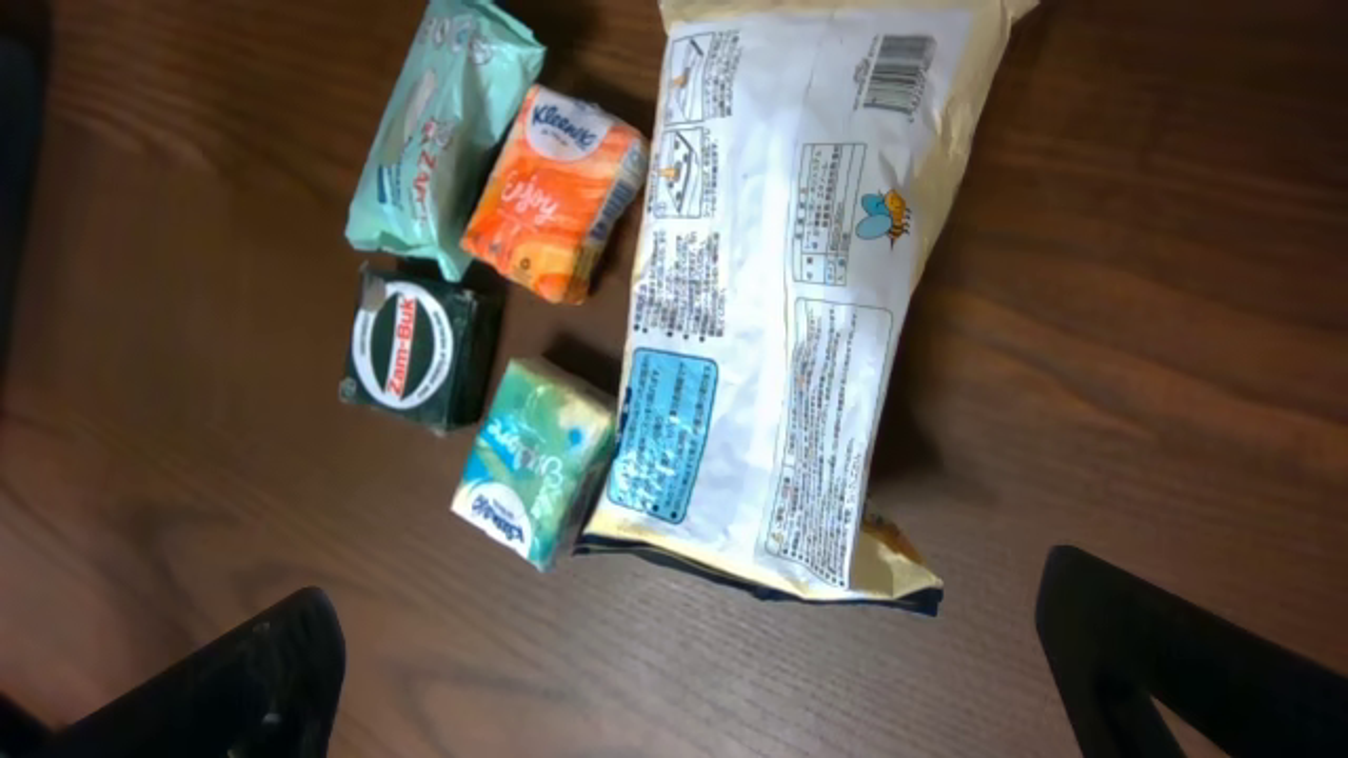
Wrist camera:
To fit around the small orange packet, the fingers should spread 5.3 centimetres.
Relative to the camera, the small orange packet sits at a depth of 26.0 centimetres.
